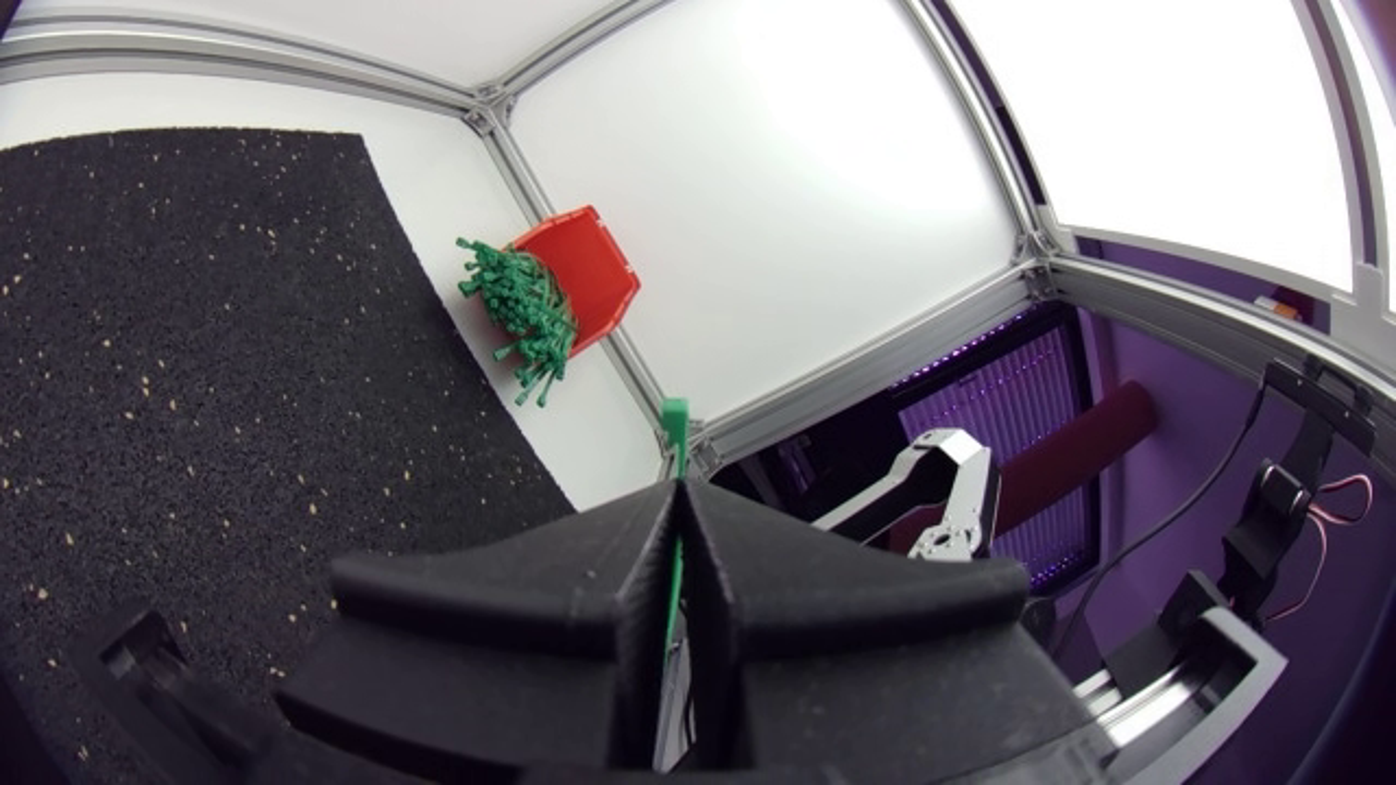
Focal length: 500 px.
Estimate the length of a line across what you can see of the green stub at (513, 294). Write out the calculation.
True span ≈ 14.8 cm
Endpoints: (490, 246), (556, 381)
Apparent span = sqrt((556 - 490)^2 + (381 - 246)^2) = 150 px
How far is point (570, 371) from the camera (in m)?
0.68
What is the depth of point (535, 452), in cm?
49.1
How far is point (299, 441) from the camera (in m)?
0.24
